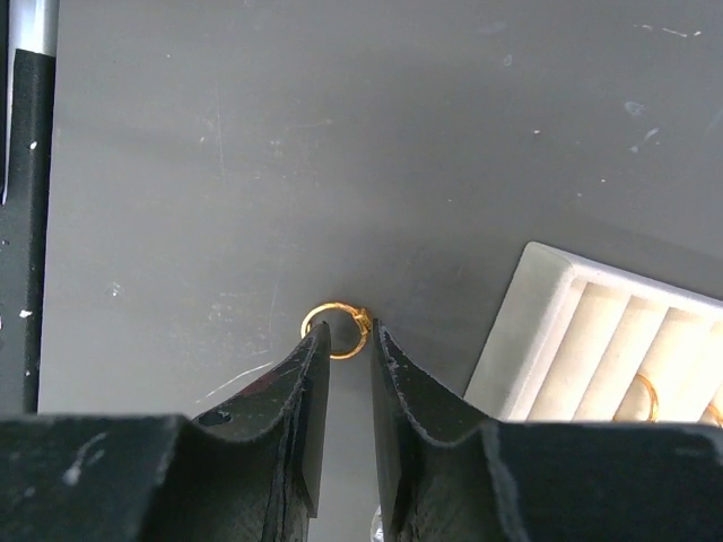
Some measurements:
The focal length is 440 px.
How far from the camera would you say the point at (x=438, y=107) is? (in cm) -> 14
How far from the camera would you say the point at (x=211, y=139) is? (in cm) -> 14
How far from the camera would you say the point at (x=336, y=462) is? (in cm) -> 17
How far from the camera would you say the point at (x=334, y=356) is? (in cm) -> 16
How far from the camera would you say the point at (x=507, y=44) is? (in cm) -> 13
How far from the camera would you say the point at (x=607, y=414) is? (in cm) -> 15
